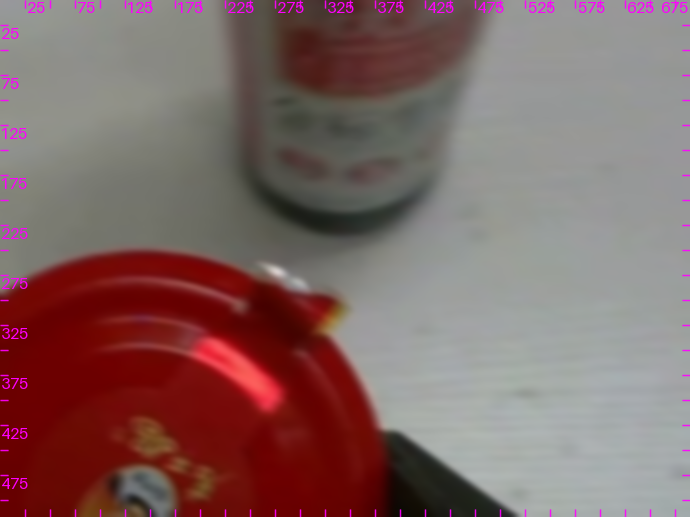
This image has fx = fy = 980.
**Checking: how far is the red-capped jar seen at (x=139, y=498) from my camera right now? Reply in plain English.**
I'd say 0.114 metres.

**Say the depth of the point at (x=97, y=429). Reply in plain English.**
Roughly 0.116 metres.

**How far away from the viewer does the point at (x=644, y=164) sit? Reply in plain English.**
Roughly 0.327 metres.

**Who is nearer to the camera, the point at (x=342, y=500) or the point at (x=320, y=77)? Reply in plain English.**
The point at (x=342, y=500) is closer.

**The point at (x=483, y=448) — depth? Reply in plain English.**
The point at (x=483, y=448) sits about 0.292 metres away.

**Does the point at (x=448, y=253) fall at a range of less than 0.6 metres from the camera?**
Yes

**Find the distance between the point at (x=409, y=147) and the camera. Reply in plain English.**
0.264 metres, roughly.

